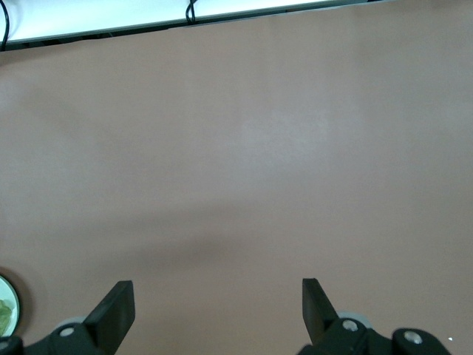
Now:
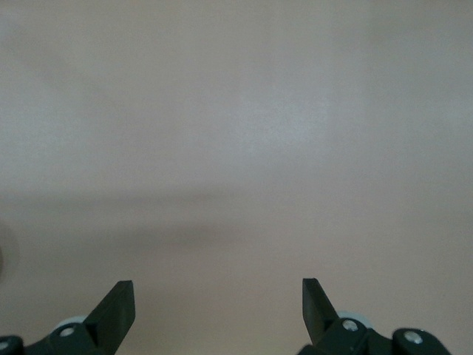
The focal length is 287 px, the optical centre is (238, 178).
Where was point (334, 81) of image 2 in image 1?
[330, 102]
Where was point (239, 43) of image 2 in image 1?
[236, 76]
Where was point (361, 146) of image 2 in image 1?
[363, 161]
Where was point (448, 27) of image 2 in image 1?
[433, 40]
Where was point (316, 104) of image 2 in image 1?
[316, 125]
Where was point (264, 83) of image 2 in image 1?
[263, 111]
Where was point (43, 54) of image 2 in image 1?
[58, 107]
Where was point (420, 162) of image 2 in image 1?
[424, 169]
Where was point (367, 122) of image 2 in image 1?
[367, 137]
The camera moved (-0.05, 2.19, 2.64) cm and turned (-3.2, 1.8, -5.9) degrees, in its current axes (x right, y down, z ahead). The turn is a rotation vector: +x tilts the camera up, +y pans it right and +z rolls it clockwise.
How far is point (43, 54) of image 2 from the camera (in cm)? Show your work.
Same point in image 1: (58, 107)
Lens distortion: small
With the camera's turn undone = (58, 107) rotated by (3.2, -1.8, 5.9) degrees = (51, 69)
Parallax in y = 69 - 54 = 15 px
Pixels from centre = 69 - 178 = -109 px
Depth = (focal length × move down - pixels from centre × move ahead) / parallax = (287 × 2.19 - (-109) × 2.64) / 15 = (628.53 - (-287.76)) / 15 = 916.29 / 15 = 61.1 cm
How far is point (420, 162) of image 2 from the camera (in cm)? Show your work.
Same point in image 1: (424, 169)
Lens distortion: small
With the camera's turn undone = (424, 169) rotated by (3.2, -1.8, 5.9) degrees = (412, 172)
Parallax in y = 172 - 162 = 10 px
Pixels from centre = 172 - 178 = -6 px
Depth = (focal length × move down - pixels from centre × move ahead) / parallax = (287 × 2.19 - (-6) × 2.64) / 10 = (628.53 - (-15.84)) / 10 = 644.37 / 10 = 64.4 cm
